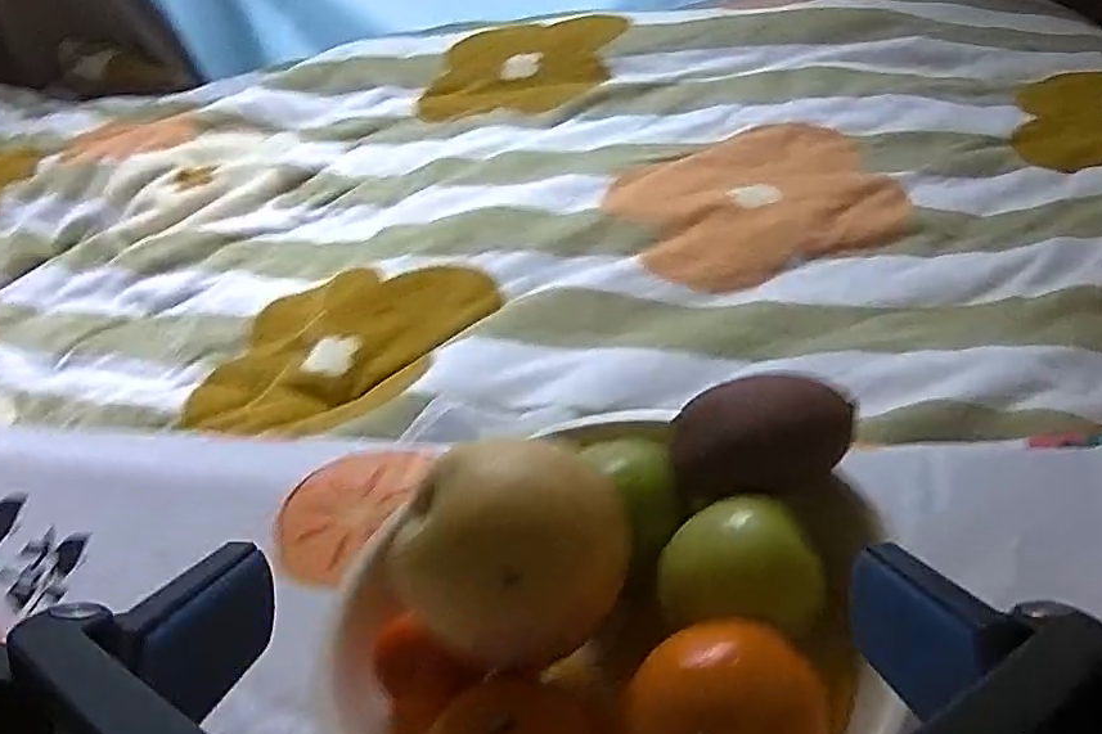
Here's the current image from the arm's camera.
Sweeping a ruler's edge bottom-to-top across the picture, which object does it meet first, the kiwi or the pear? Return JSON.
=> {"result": "the pear"}
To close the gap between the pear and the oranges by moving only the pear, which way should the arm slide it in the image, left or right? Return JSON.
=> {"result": "right"}
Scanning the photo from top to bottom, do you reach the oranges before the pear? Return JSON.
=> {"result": "no"}
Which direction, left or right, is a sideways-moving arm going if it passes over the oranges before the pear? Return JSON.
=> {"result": "left"}
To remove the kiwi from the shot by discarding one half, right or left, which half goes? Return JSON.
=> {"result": "right"}
